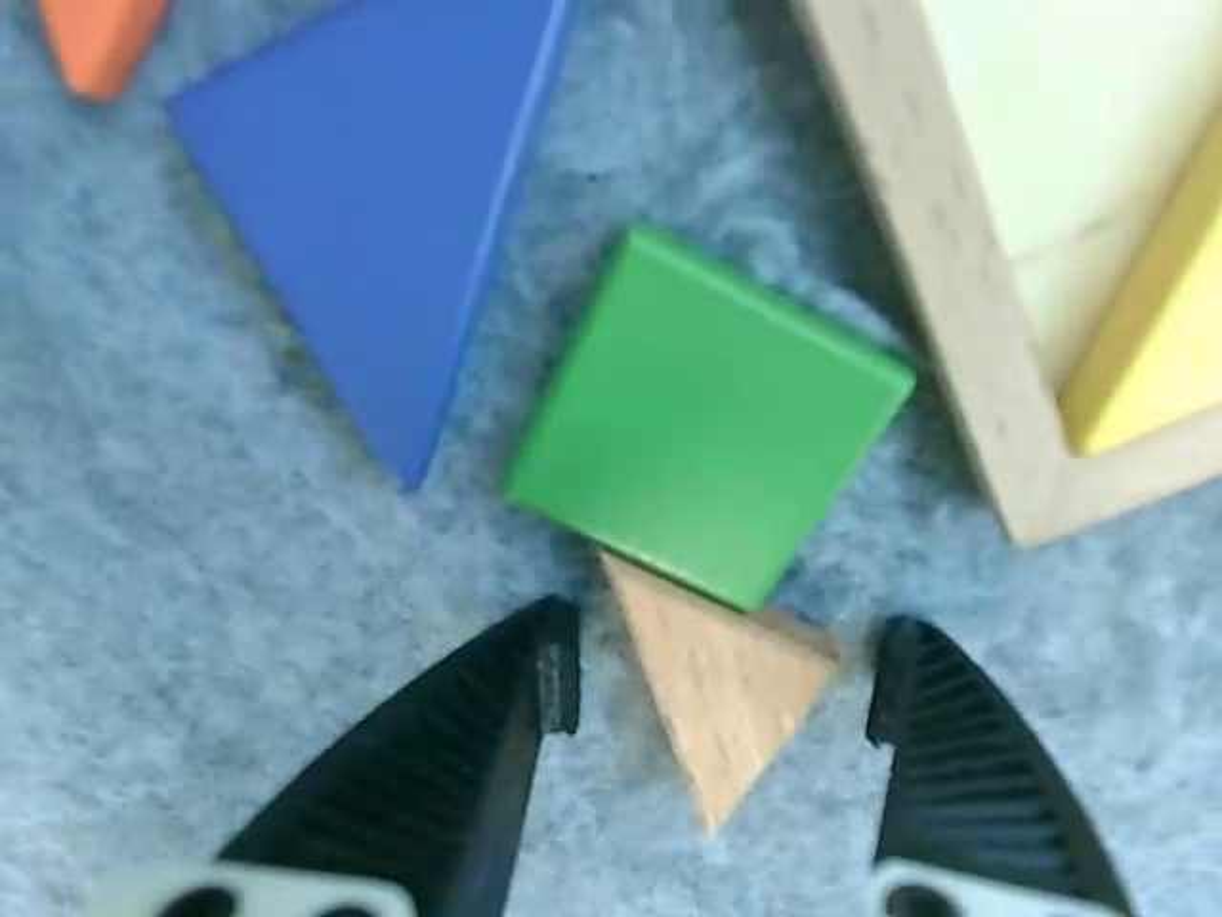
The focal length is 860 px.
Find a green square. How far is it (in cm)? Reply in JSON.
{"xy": [707, 419], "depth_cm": 9.4}
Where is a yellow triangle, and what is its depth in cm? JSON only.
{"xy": [736, 679], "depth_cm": 10.9}
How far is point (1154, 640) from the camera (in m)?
0.116
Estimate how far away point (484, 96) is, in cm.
8.1
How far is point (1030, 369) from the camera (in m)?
0.091
